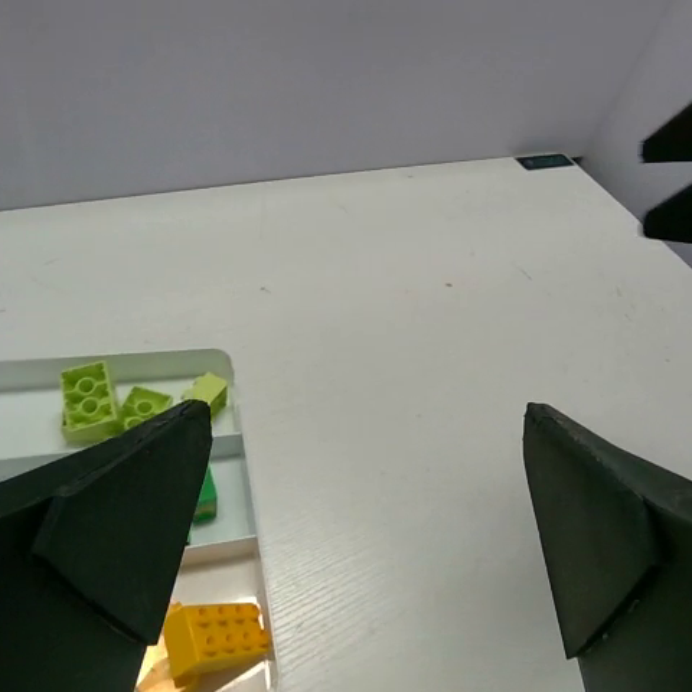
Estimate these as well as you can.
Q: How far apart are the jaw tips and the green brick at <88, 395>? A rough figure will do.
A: 33 cm.
